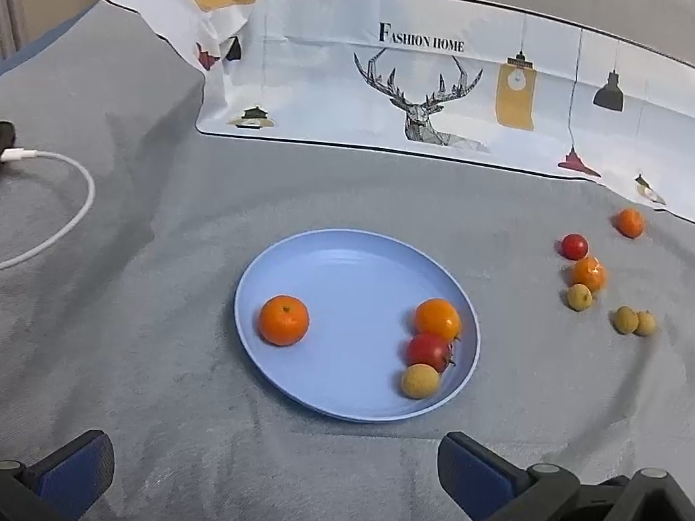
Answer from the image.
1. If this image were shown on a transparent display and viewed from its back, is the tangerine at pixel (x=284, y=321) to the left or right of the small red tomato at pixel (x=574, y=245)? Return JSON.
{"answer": "right"}
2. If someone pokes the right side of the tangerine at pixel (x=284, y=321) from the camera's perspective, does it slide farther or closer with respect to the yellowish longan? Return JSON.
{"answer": "farther"}
